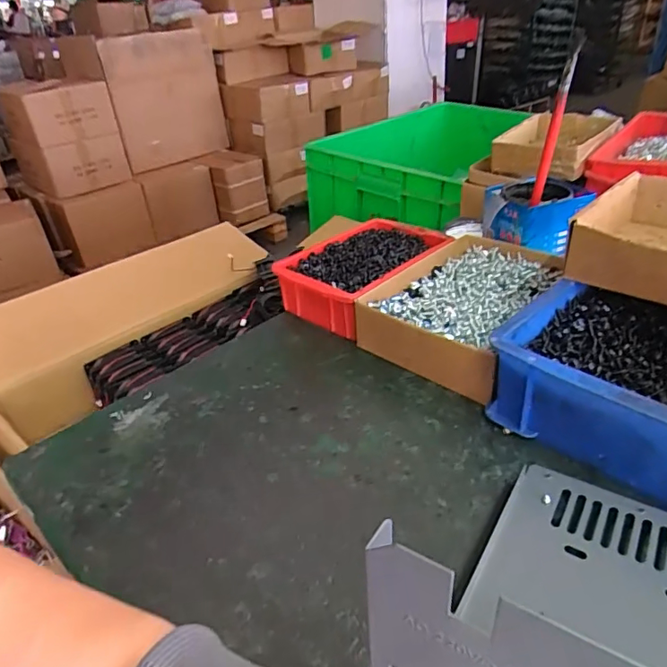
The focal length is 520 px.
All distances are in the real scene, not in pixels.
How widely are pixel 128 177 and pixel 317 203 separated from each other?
57.10 inches

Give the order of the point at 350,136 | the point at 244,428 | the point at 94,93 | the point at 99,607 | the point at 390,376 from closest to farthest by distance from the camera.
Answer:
the point at 99,607 < the point at 244,428 < the point at 390,376 < the point at 350,136 < the point at 94,93

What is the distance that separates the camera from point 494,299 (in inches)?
22.06

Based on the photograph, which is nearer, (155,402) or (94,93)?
(155,402)

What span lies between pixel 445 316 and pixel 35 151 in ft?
7.426

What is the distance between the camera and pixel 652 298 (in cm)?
43.9

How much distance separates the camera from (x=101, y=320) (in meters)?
0.884

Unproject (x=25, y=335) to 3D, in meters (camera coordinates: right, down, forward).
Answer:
(-0.500, 0.004, 0.845)

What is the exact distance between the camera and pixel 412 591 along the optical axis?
0.135m

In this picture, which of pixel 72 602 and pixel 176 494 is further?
pixel 176 494

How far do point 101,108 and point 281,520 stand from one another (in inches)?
88.85

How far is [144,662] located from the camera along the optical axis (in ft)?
0.683

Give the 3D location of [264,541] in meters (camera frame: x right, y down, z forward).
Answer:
(-0.048, 0.144, 0.362)

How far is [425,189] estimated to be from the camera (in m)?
1.005

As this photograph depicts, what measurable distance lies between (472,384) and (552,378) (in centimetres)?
8.8

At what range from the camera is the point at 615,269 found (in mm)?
445

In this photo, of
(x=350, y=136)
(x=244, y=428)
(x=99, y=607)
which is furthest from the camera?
(x=350, y=136)

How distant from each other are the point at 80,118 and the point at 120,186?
30.9cm

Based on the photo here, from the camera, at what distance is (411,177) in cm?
101.5

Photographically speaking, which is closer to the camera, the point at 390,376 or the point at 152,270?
the point at 390,376

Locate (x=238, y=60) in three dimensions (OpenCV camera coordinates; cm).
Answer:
(-44.9, -128.4, 245.1)

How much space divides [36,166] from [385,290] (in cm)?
227.3

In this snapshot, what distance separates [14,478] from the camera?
16.65 inches
